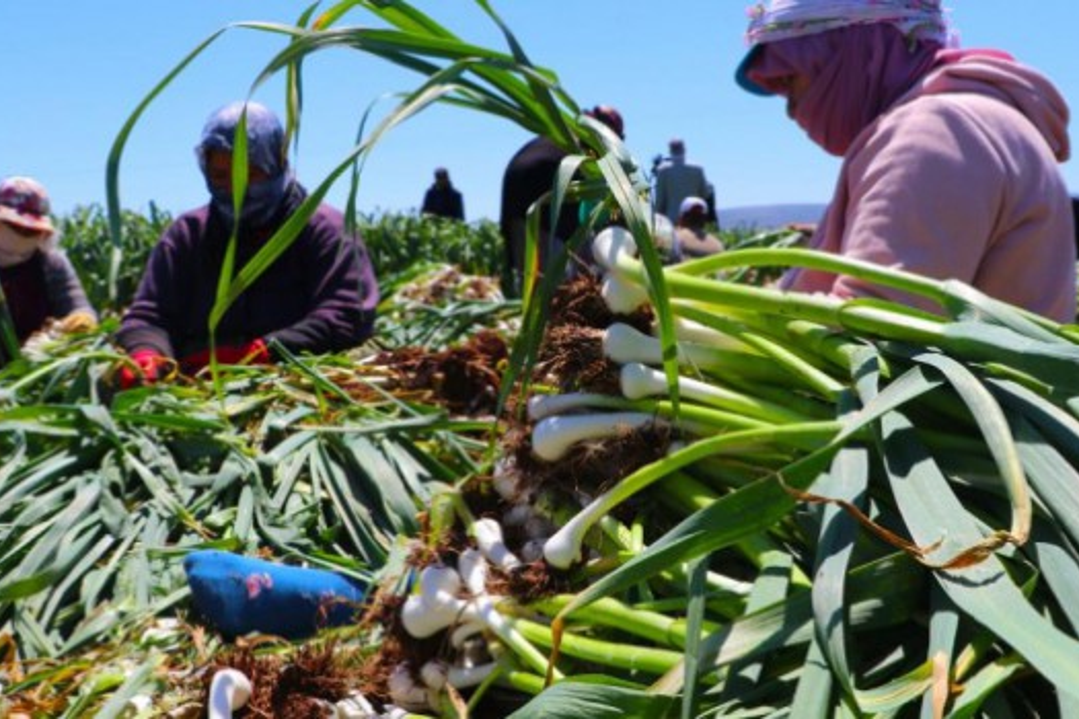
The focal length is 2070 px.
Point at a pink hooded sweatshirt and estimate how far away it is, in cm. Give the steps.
Pixel: (960, 190)
Edges: (790, 288), (1067, 122)
Size in the image = √((1067 - 790)² + (288 - 122)²) = 323 px
True size ≈ 49.7 cm
Depth = focal length · true size / size in the image = 2070 · 49.7 / 323 = 318.5 cm
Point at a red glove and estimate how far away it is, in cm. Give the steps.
Pixel: (229, 356)
Edges: (181, 362), (268, 350)
Size in the image = √((268 - 181)² + (362 - 350)²) = 88 px
True size ≈ 19.1 cm
Depth = focal length · true size / size in the image = 2070 · 19.1 / 88 = 449.3 cm
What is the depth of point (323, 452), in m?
3.504
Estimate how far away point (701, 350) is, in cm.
253.6
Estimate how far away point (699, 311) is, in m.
2.558
